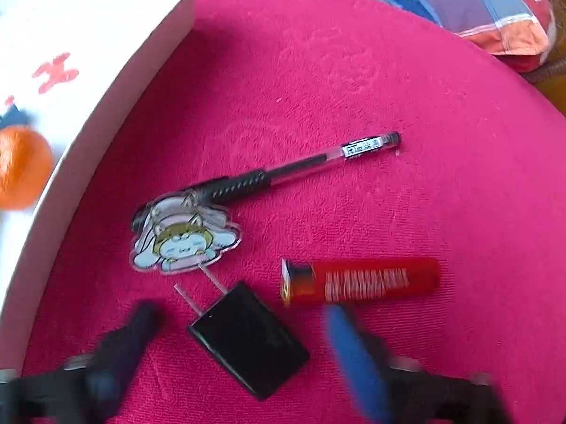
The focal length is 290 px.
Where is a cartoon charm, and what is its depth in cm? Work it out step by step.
Position in the image: (182, 236)
Opposite edges: (145, 222), (218, 257)
Span in pixels = sqrt((218 - 145)**2 + (257 - 222)**2) = 81 px
Real span ~ 3.2 cm
Depth = focal length * real span / span in pixels = 290 * 3.2 / 81 = 11.5 cm
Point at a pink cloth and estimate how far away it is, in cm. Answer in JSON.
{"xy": [287, 68], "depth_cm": 14.8}
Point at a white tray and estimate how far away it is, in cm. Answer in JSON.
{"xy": [120, 21], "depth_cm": 14.5}
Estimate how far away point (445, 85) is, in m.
0.162
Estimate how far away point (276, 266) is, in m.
0.126
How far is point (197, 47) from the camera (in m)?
0.147
